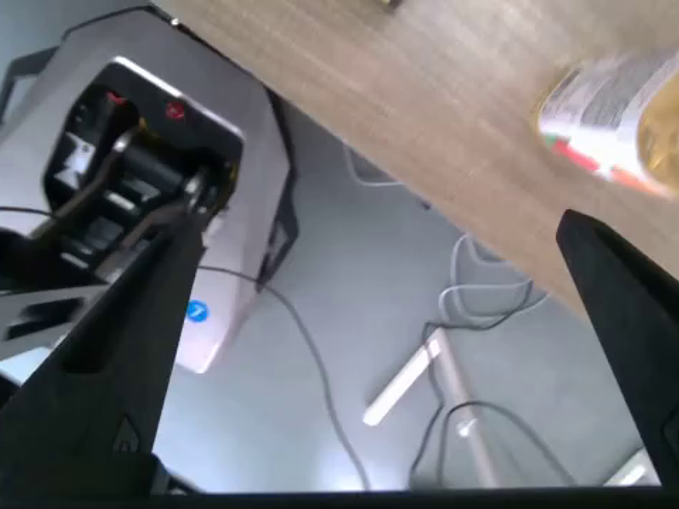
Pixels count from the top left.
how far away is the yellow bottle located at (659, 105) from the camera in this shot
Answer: 18.6 cm.
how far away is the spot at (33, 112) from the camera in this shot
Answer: 76.7 cm.
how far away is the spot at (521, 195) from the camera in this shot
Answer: 32.9 cm.
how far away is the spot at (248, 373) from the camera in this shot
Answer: 126.8 cm.
